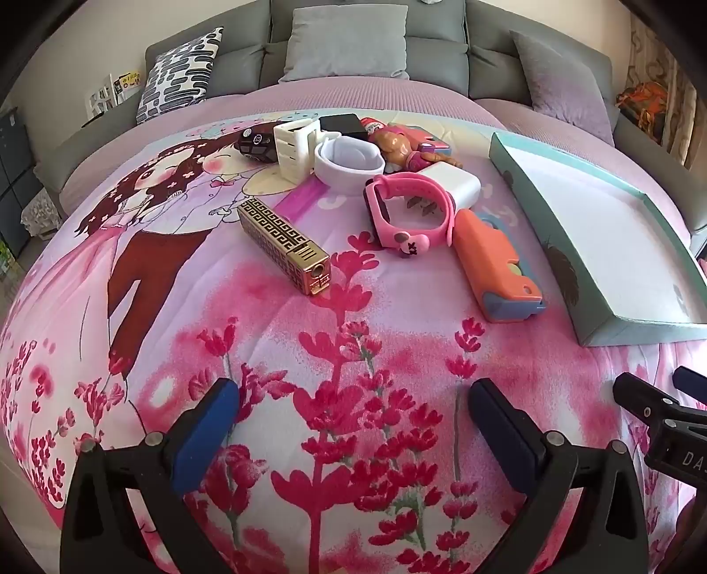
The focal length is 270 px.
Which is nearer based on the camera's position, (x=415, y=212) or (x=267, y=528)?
(x=267, y=528)

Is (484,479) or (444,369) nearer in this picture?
(484,479)

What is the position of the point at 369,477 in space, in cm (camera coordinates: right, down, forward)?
(0.6, 6.3, 8.4)

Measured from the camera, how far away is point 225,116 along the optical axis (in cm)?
43.8

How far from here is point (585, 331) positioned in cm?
10.7

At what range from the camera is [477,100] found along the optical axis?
695 millimetres

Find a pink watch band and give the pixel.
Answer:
[406, 212]

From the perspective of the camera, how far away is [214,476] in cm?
8.2

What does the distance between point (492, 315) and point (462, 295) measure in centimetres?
2.0

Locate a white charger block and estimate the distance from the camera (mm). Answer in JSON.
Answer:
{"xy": [455, 183], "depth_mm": 162}

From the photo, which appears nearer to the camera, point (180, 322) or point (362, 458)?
point (362, 458)

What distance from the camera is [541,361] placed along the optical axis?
10.8 cm

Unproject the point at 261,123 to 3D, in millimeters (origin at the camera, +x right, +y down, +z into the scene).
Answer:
(-127, -254, 305)

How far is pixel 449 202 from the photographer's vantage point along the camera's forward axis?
14.0 centimetres

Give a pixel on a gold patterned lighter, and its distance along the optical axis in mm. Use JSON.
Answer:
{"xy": [285, 245], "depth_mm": 131}

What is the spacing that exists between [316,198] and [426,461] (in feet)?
0.580

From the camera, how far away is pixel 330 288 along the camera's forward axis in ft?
0.448

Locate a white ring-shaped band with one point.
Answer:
(349, 159)

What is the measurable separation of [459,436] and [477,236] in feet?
0.334

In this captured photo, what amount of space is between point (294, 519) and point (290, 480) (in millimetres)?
16

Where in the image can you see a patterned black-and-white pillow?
(179,73)

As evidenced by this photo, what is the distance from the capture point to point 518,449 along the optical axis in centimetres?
6.3
